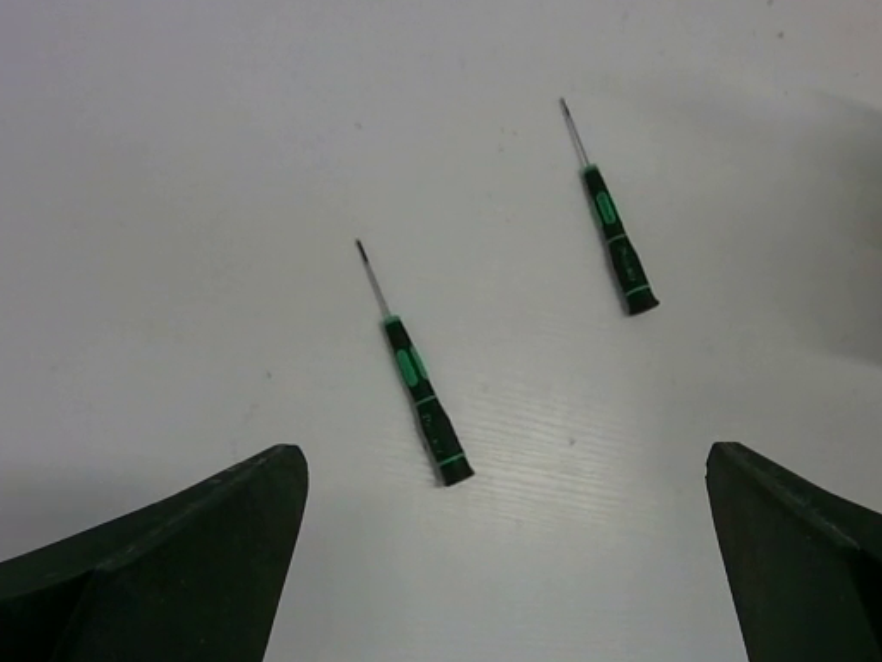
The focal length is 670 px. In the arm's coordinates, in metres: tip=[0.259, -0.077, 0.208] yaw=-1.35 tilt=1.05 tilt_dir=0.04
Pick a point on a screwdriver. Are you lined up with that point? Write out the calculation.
Screwdriver: pixel (435, 429)
Spot straight below the gripper: (402, 469)
Error right in the image ≈ 0.016 m
Error up in the image ≈ 0.021 m
Image right, in the arm's axes = (cos(yaw), sin(yaw)) = (cos(-1.35), sin(-1.35)) = (0.219, -0.976)
Image up, in the arm's axes = (-sin(yaw), cos(yaw)) = (0.976, 0.219)
Move = error right × image right + error up × image up = 0.016 × (0.219, -0.976) + 0.021 × (0.976, 0.219) = (0.024, -0.011) m
Target = tip + move = (0.259, -0.077) + (0.024, -0.011) = (0.283, -0.088) m
Length of the move = √(0.024² + (-0.011)²) = 0.026 m
Lined up (within 0.02 m)? 0.026 ≥ 0.02, so no
